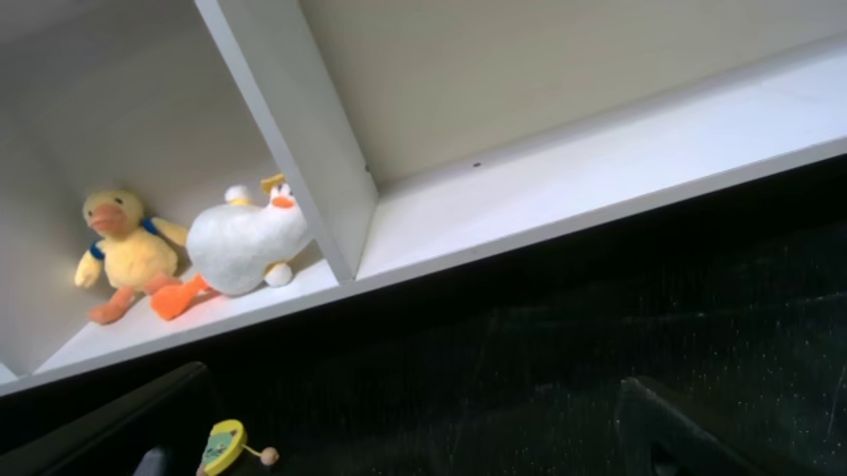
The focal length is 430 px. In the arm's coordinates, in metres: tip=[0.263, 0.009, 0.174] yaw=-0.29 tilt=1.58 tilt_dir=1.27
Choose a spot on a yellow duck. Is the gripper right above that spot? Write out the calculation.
Yellow duck: pixel (136, 255)
Going straight down, the gripper lands: below the picture
Gap right in the picture: about -0.316 m
Gap up in the picture: about 0.292 m
Picture right, in the arm's axes = (cos(yaw), sin(yaw)) = (cos(-0.29), sin(-0.29)) = (0.958, -0.286)
Picture up, in the arm's axes = (-sin(yaw), cos(yaw)) = (0.286, 0.958)
Move = gap right * picture right + gap up * picture up = -0.316 * (0.958, -0.286) + 0.292 * (0.286, 0.958) = (-0.219, 0.370) m
Target = tip + move = (0.263, 0.009) + (-0.219, 0.370) = (0.044, 0.379) m
Distance to move = sqrt((-0.219)^2 + 0.370^2) = 0.430 m
Lined up (within 0.02 m)? 0.430 >= 0.02, so no
